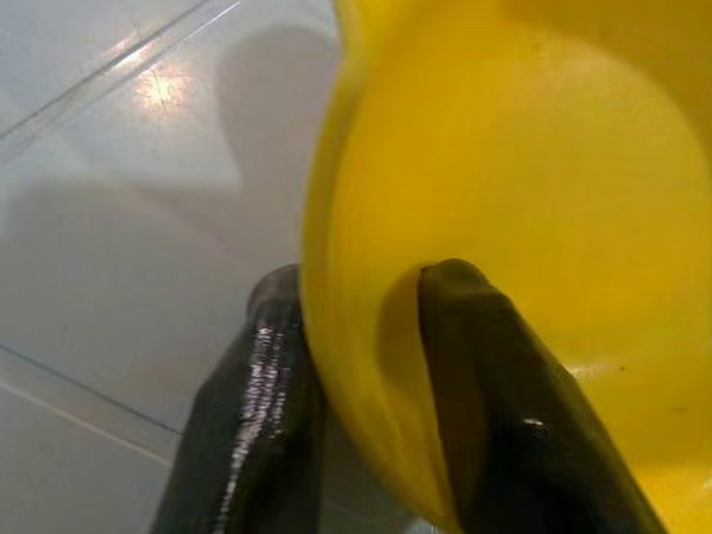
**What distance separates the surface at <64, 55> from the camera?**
10.4 cm.

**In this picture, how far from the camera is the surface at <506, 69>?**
10.4 cm.

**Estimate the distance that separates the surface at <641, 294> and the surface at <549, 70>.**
5.7 cm.

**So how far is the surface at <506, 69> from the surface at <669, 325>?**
7.3 cm.

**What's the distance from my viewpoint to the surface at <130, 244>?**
9.7 cm.

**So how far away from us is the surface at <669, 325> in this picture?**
11.7 cm.

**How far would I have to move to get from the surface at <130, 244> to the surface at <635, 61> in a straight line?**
11.8 cm.

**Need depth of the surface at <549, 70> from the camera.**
10.7 cm.

